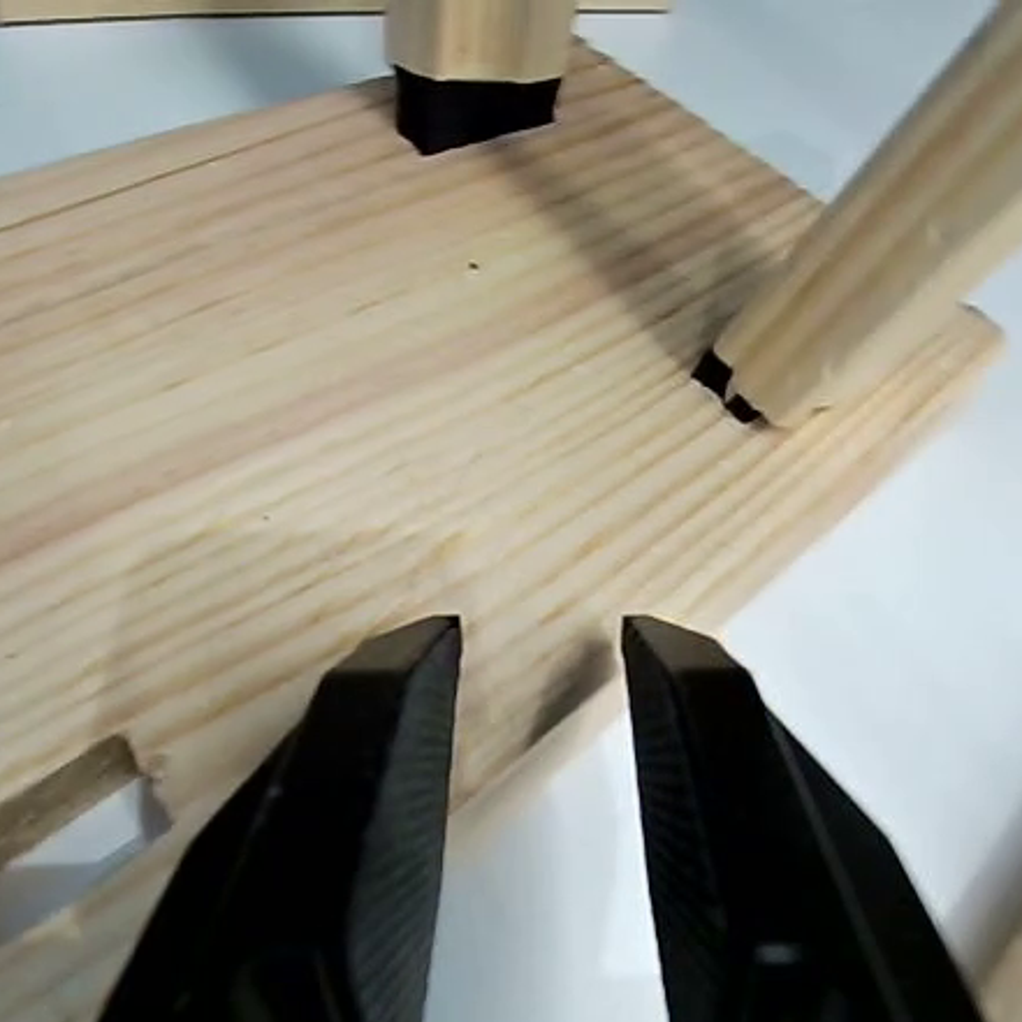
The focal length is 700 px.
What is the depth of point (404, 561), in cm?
11.5
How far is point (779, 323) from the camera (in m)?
0.129
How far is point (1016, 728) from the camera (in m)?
0.135
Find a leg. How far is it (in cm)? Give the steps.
Location: (478, 63)
Edge pixels: (397, 77), (559, 77)
Span in the image = 559 - 397 = 162 px
Actual span: about 3.6 cm
Depth = focal length * actual span / span in the image = 700 * 3.6 / 162 = 15.6 cm
